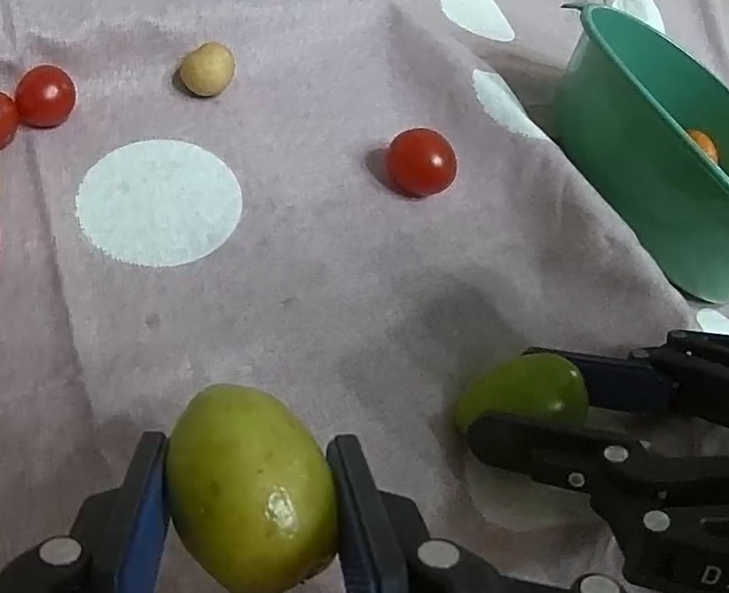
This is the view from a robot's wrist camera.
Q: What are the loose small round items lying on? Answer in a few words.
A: A cloth with pale spots
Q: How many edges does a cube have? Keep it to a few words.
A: Twelve edges
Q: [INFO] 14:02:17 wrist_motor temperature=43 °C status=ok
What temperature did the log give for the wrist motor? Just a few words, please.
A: 43 °C
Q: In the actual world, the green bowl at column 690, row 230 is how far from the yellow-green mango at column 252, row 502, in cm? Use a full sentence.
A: The 3D distance between the green bowl at column 690, row 230 and the yellow-green mango at column 252, row 502 comes to 24.3 cm.
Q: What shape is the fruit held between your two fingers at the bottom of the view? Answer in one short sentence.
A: It is oval, like an egg.
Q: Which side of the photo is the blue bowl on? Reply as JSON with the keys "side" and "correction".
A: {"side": "right", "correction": "The bowl is green, not blue."}
